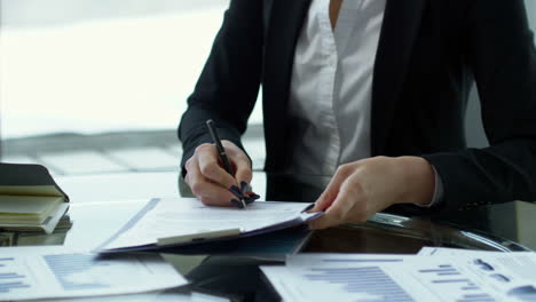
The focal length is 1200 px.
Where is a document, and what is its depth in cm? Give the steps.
Position in the image: (202, 223)
Edge pixels: (99, 248), (321, 214)
Span in pixels = √((321 - 99)² + (248 - 214)²) = 225 px
Physical span ≈ 25.8 cm
Distance = focal length × physical span / span in pixels = 1200 × 25.8 / 225 = 137.6 cm
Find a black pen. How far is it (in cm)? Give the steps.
Position in the image: (221, 152)
Edge pixels: (207, 120), (244, 208)
Span in pixels = √((244 - 207)² + (208 - 120)²) = 95 px
Physical span ≈ 12.6 cm
Distance = focal length × physical span / span in pixels = 1200 × 12.6 / 95 = 159.2 cm
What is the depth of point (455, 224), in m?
1.477
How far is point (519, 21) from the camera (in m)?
1.654
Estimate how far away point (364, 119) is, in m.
1.779
